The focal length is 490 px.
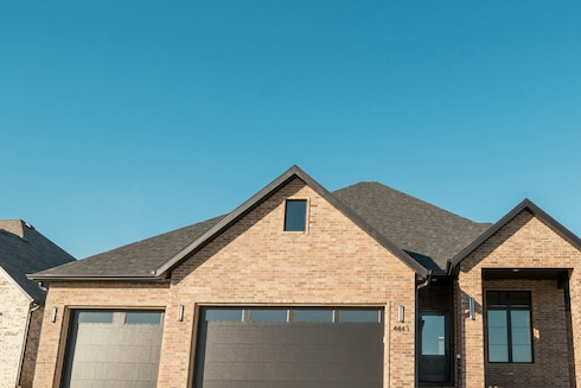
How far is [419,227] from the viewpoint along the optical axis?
1884 centimetres

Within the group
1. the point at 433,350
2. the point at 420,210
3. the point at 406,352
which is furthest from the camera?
the point at 420,210

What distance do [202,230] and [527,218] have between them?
37.6 feet

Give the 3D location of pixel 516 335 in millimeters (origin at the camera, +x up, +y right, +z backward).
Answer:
(-4843, 7740, -15122)

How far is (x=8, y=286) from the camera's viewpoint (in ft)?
70.5

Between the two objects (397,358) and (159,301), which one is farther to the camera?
(159,301)

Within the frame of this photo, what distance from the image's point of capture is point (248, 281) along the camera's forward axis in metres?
14.8

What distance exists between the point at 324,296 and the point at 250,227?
126 inches

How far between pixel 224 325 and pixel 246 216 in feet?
11.1

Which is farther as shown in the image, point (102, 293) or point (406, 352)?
point (102, 293)

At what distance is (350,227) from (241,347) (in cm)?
476

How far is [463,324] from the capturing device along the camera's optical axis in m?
13.6

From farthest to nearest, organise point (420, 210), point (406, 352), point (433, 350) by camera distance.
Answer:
1. point (420, 210)
2. point (433, 350)
3. point (406, 352)

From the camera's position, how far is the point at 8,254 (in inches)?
930

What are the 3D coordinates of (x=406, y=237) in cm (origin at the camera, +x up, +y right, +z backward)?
(-170, 438, -1785)

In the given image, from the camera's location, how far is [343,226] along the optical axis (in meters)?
14.8

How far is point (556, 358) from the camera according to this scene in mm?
14245

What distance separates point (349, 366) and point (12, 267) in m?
15.7

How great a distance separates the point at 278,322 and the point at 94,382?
19.7ft

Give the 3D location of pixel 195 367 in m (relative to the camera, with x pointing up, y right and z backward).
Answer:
(-5.13, -2.68, -14.48)

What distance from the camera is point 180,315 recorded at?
14994 mm

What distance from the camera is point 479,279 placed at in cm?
1409
